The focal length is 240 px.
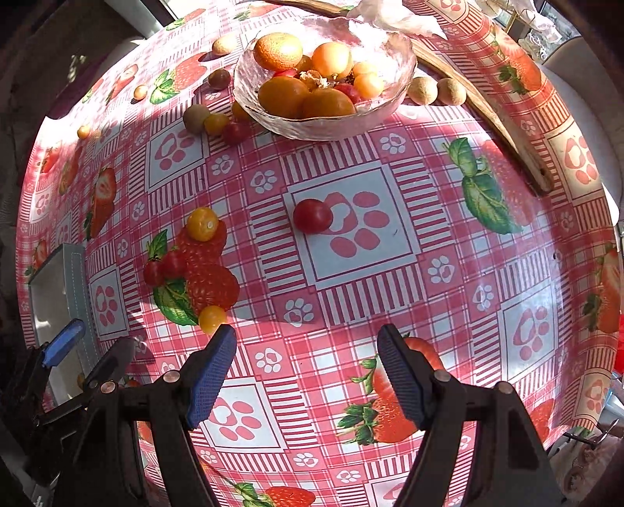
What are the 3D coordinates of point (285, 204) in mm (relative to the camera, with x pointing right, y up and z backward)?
(-14, 42, -162)

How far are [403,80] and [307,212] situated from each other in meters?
0.117

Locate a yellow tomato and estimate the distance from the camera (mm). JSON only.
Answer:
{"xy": [211, 318], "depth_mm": 152}

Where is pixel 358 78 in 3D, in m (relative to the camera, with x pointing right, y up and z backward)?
(0.039, 0.140, -0.136)

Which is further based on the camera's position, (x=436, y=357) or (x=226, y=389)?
(x=226, y=389)

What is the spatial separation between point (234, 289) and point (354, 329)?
8.7 centimetres

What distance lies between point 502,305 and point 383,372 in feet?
0.342

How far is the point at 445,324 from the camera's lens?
0.459 ft

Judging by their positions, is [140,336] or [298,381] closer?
[298,381]

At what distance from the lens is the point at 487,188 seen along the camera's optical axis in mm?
137

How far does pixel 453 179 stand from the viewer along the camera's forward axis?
14.3 cm

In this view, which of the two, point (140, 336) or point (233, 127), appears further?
point (140, 336)

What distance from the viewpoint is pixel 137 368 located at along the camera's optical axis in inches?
7.10

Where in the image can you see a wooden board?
(503,117)

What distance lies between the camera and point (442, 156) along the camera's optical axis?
0.145 m

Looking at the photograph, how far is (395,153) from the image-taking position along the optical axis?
0.151 m

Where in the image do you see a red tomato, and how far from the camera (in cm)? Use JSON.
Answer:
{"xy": [312, 215], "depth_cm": 14.1}

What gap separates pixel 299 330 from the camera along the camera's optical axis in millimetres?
156

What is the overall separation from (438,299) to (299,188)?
12.2 centimetres

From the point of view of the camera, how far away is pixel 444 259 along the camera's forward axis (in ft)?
0.467
